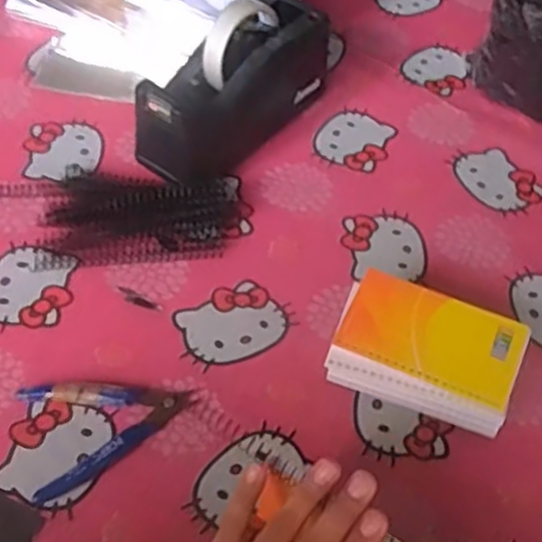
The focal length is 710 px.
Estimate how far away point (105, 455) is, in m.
0.50
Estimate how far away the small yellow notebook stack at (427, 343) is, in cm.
53.6
